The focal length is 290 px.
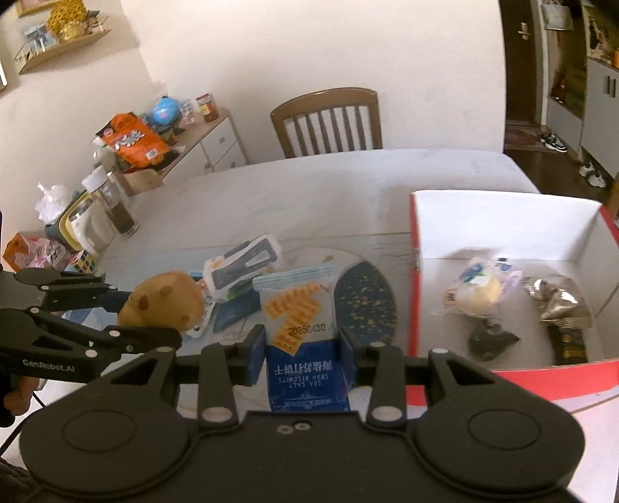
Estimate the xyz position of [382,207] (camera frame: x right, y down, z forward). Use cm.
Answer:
(13.5, -9.8, 47.3)

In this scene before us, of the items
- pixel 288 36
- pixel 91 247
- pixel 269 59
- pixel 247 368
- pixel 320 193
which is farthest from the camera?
pixel 269 59

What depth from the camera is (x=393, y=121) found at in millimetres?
1117

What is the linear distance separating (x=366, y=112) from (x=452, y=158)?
2.317 feet

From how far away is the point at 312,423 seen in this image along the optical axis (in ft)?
0.175

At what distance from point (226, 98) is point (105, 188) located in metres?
0.852

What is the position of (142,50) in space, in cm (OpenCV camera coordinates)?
(-80.8, -107.6, 96.4)

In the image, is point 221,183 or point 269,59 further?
point 269,59

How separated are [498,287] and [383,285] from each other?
0.493 feet

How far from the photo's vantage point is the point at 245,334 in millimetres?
366

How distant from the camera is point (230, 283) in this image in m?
0.367

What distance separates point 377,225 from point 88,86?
4.027 ft

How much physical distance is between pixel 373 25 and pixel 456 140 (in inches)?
24.97

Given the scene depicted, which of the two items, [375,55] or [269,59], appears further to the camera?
[269,59]

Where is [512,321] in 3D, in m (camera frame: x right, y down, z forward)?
(0.245, 0.066, 0.267)

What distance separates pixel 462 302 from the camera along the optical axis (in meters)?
0.274

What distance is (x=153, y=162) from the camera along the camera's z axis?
830 millimetres

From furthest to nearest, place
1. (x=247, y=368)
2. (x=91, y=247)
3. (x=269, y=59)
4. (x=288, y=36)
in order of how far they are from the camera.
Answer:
(x=269, y=59)
(x=288, y=36)
(x=91, y=247)
(x=247, y=368)

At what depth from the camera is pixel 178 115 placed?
1.181m

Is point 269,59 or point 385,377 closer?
point 385,377

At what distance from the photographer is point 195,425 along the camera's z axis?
0.169ft

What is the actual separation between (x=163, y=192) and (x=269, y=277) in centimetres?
78.6

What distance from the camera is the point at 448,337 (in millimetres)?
284
